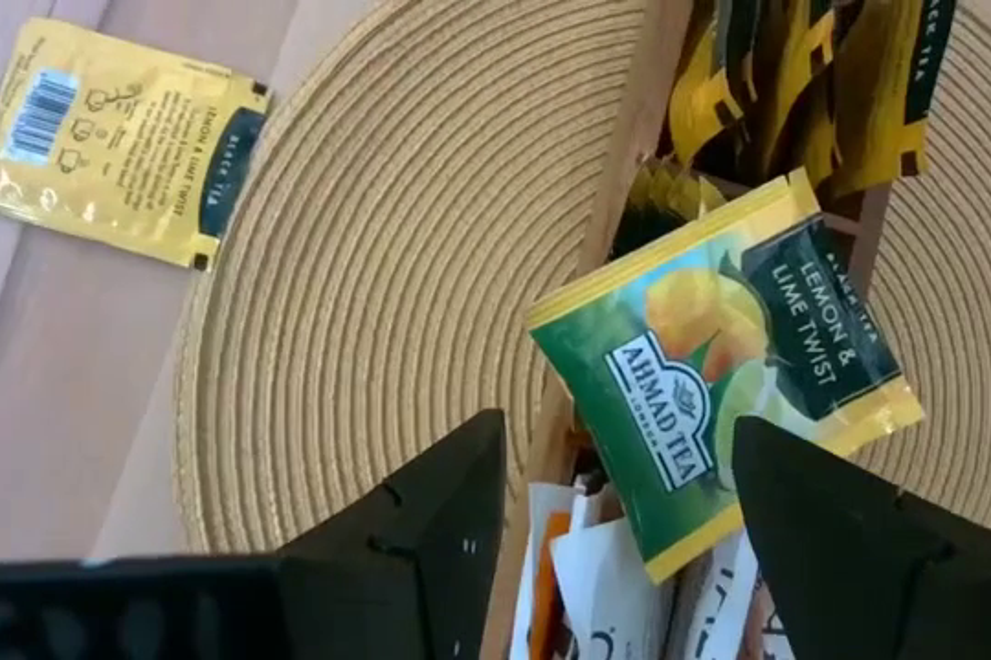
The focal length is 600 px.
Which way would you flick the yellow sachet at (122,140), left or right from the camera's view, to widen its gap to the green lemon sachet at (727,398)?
left
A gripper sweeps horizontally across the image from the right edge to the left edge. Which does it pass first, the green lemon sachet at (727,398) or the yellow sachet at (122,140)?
the green lemon sachet
